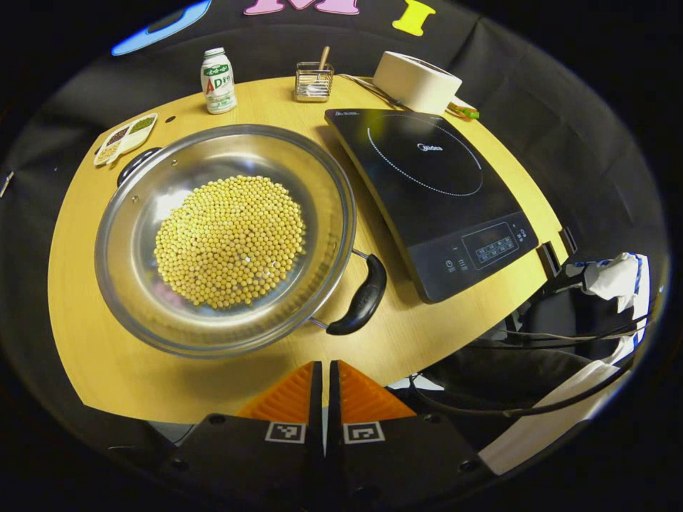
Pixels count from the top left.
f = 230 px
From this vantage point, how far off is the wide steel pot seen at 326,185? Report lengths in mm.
Around 235 millimetres.
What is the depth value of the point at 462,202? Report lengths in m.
Approximately 0.268 metres.
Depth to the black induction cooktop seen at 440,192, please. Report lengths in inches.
Its depth is about 10.5 inches.
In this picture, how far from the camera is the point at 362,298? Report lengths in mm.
201 millimetres from the camera.
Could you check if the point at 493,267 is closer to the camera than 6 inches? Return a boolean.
false
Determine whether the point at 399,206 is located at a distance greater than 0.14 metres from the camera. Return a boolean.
true
